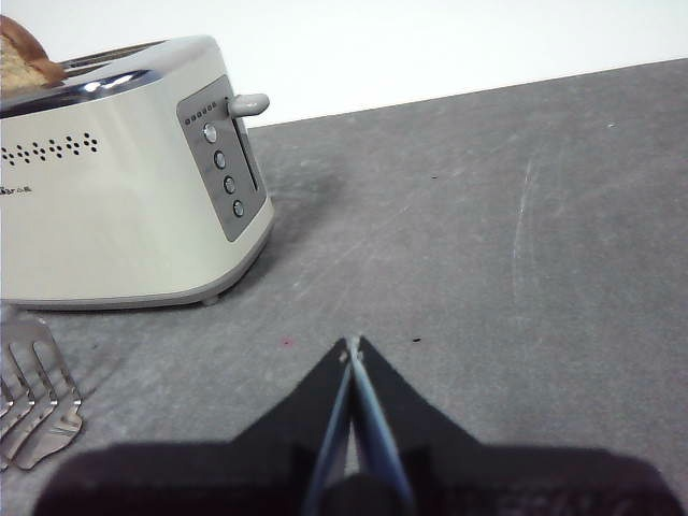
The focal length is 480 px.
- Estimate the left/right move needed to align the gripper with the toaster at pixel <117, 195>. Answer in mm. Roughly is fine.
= 159 to the left
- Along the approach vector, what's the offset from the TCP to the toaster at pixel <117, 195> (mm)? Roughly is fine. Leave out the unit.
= 217
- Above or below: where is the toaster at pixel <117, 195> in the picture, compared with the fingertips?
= above
